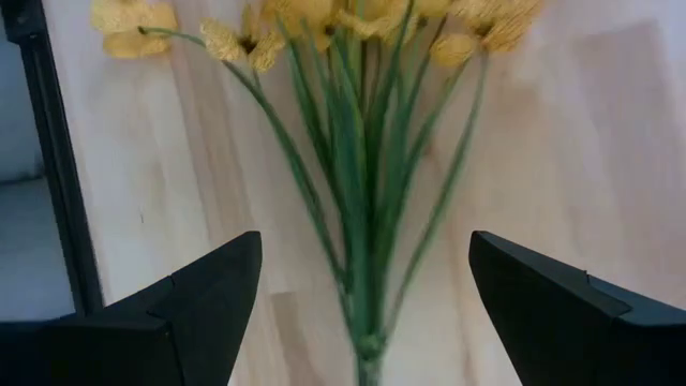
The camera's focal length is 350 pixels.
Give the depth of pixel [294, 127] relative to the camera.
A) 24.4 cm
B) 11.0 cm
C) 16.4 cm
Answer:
C) 16.4 cm
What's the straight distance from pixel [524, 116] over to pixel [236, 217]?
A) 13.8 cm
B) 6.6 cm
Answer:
A) 13.8 cm
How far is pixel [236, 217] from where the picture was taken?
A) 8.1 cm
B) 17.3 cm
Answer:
B) 17.3 cm
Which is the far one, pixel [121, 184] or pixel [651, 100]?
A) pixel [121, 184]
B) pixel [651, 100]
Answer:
A) pixel [121, 184]
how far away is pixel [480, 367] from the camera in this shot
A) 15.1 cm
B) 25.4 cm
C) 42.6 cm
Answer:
A) 15.1 cm
